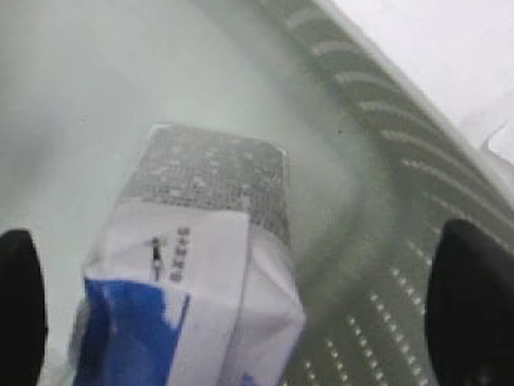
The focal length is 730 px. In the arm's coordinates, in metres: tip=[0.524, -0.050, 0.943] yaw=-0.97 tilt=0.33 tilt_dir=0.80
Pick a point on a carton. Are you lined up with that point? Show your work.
Carton: pixel (189, 368)
Spot straight below the gripper: (238, 287)
Error right in the picture ≈ -0.008 m
Error up in the picture ≈ -0.012 m
Picture right, in the arm's axes = (cos(yaw), sin(yaw)) = (cos(-0.97), sin(-0.97)) = (0.565, -0.825)
Picture up, in the arm's axes = (-sin(yaw), cos(yaw)) = (0.825, 0.565)
Move = error right × picture right + error up × picture up = -0.008 × (0.565, -0.825) + (-0.012) × (0.825, 0.565) = (-0.014, 0.000) m
Target = tip + move = (0.524, -0.050) + (-0.014, 0.000) = (0.510, -0.050) m
Length of the move = √((-0.014)² + 0.000²) = 0.014 m
Lined up (within 0.02 m)? 0.014 < 0.02, so yes
